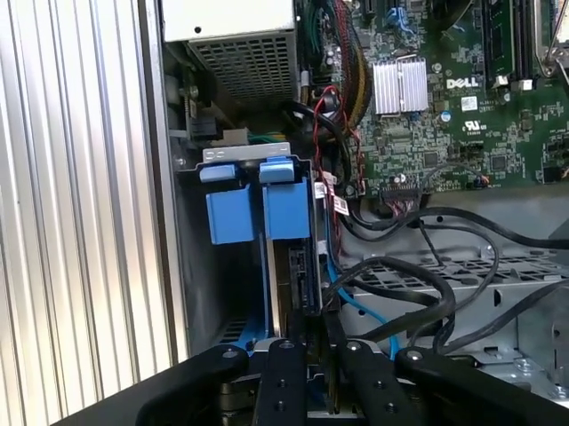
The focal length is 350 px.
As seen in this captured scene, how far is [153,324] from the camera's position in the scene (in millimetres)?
343

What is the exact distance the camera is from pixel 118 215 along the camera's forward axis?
0.341m

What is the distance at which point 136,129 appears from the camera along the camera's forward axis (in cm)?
34.0

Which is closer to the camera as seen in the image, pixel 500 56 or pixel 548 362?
pixel 548 362

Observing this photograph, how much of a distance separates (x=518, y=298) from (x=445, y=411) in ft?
0.571

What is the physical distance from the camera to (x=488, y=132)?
0.985ft

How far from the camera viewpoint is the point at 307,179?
0.174m

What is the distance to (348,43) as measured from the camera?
23.2 centimetres

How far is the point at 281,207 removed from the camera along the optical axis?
16.9 centimetres

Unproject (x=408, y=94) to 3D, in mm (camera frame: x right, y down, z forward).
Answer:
(105, -104, 296)

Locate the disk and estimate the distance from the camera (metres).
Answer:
(301, 276), 0.176 metres

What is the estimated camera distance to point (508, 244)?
1.007 feet

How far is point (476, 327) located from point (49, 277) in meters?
0.378

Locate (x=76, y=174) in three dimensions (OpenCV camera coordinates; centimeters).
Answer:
(-20.3, -4.2, 34.0)

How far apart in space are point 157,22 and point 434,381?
18.3 centimetres

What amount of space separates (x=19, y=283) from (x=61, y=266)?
0.158 ft

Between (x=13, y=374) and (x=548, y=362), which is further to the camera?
(x=13, y=374)

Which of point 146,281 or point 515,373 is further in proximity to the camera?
point 146,281
